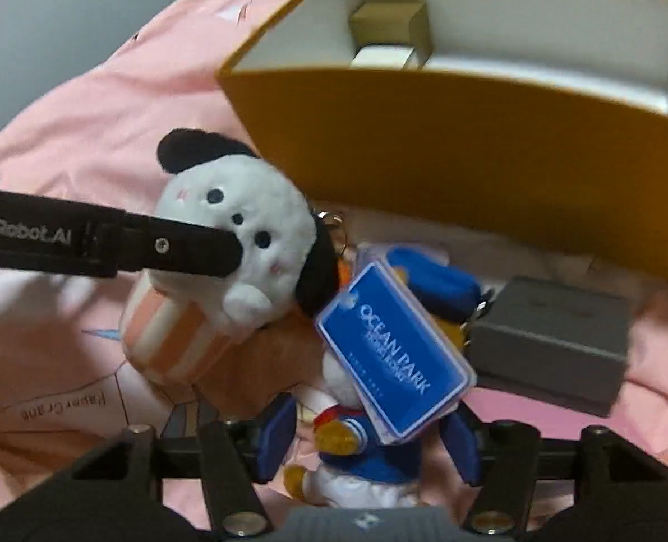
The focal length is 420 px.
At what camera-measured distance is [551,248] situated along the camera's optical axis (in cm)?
23.9

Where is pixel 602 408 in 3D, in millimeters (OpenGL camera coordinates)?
(121, -61, -155)

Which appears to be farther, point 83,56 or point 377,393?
point 83,56

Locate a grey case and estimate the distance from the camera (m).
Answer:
(554,343), 0.156 m

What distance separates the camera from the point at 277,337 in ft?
0.754

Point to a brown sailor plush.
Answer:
[359, 457]

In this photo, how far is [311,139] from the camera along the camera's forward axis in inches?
9.88

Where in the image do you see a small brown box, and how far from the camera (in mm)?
(389, 26), 328 mm

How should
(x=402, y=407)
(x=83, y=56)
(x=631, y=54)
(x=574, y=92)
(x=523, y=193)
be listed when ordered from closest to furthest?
(x=402, y=407)
(x=574, y=92)
(x=523, y=193)
(x=631, y=54)
(x=83, y=56)

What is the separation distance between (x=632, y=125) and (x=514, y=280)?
4.35 inches

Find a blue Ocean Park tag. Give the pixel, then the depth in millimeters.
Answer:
(395, 357), 121 millimeters

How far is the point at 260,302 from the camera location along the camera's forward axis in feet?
0.577

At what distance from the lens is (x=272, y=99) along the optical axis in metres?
0.232

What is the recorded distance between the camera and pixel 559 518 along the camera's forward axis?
50 millimetres

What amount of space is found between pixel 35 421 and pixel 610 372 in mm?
273

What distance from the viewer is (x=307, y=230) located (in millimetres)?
187

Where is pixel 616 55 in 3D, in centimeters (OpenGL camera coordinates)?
(24.4, 20.1, -27.5)

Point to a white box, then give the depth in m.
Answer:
(381,56), 0.342 m

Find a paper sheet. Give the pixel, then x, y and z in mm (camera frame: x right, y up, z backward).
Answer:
(544, 413), at (94, -64, -164)

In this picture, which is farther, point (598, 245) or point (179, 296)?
point (598, 245)

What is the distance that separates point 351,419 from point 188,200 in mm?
110

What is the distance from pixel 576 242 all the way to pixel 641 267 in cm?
4.8

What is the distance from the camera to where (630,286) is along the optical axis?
0.217 m
